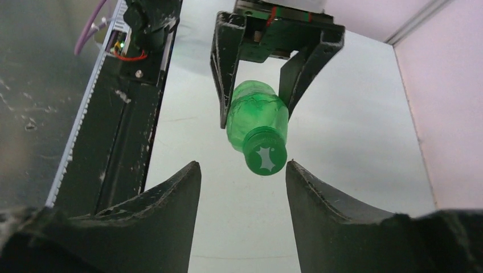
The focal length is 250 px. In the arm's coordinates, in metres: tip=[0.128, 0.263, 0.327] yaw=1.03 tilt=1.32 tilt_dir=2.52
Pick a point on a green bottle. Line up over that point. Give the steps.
Green bottle: at (257, 119)
Going straight down, the gripper lands at: (186, 219)
Offset right in the picture ≈ 0.020 m
Offset up in the picture ≈ 0.048 m
Picture right, in the arm's axes = (cos(yaw), sin(yaw)) = (cos(1.03), sin(1.03)) = (0.515, 0.857)
Picture up, in the arm's axes = (-sin(yaw), cos(yaw)) = (-0.857, 0.515)
Move = offset right · picture right + offset up · picture up = 0.020 · (0.515, 0.857) + 0.048 · (-0.857, 0.515) = (-0.031, 0.042) m
Goal = tip + move = (0.128, 0.263) + (-0.031, 0.042) = (0.097, 0.305) m
Length of the move = √((-0.031)² + 0.042²) = 0.052 m
Lined up before the move (within 0.02 m)? 0.052 ≥ 0.02, so no
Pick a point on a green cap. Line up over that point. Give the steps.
Green cap: at (263, 146)
Going straight down, the gripper lands at: (186, 219)
Offset right in the picture ≈ 0.018 m
Offset up in the picture ≈ 0.018 m
Picture right, in the arm's axes = (cos(yaw), sin(yaw)) = (cos(1.03), sin(1.03)) = (0.515, 0.857)
Picture up, in the arm's axes = (-sin(yaw), cos(yaw)) = (-0.857, 0.515)
Move = offset right · picture right + offset up · picture up = 0.018 · (0.515, 0.857) + 0.018 · (-0.857, 0.515) = (-0.006, 0.025) m
Goal = tip + move = (0.128, 0.263) + (-0.006, 0.025) = (0.122, 0.288) m
Length of the move = √((-0.006)² + 0.025²) = 0.026 m
Lined up before the move (within 0.02 m)? 0.026 ≥ 0.02, so no
